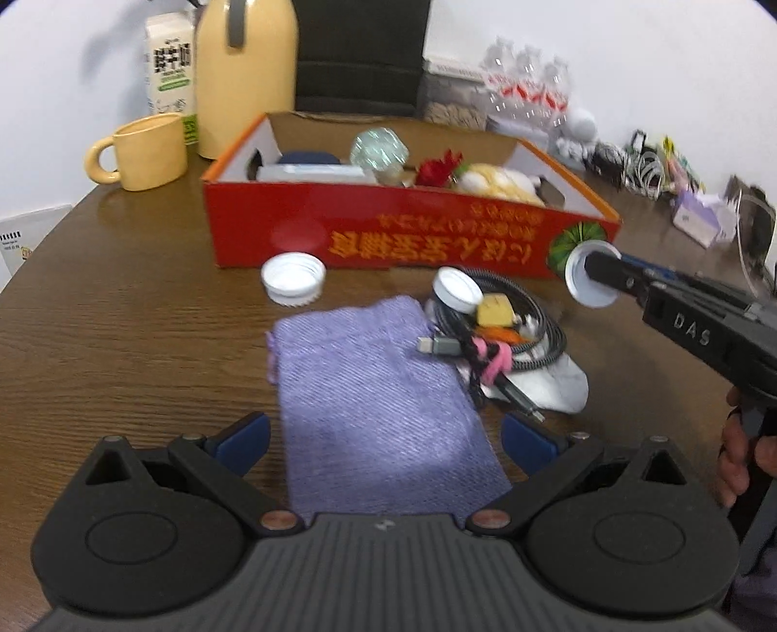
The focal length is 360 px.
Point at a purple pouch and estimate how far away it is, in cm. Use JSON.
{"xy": [379, 404], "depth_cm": 17.7}
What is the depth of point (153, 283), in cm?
23.2
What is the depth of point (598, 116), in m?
0.62
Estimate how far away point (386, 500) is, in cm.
14.3
